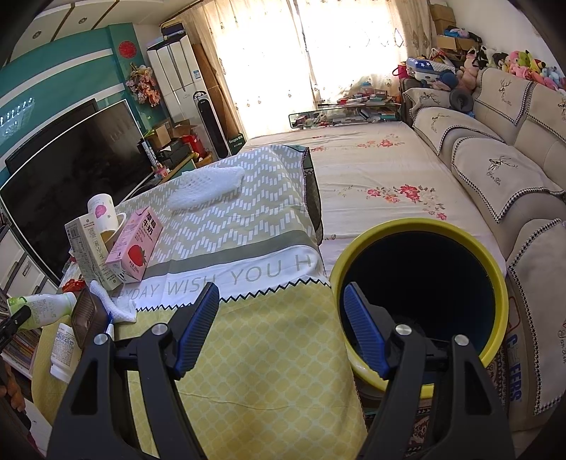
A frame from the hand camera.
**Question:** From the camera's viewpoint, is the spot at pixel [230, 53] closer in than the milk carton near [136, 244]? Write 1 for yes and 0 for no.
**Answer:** 0

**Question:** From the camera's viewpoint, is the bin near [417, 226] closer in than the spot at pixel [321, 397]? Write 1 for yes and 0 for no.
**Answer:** 0

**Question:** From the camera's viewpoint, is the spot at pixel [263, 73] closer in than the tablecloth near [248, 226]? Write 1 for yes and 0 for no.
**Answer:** 0

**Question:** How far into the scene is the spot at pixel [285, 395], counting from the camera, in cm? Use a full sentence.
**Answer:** In camera coordinates, the spot at pixel [285, 395] has a depth of 12.4 centimeters.

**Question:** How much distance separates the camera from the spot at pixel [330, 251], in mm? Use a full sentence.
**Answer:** The distance between the lens and the spot at pixel [330, 251] is 877 millimeters.

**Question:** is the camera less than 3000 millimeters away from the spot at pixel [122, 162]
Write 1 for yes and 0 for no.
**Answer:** 1

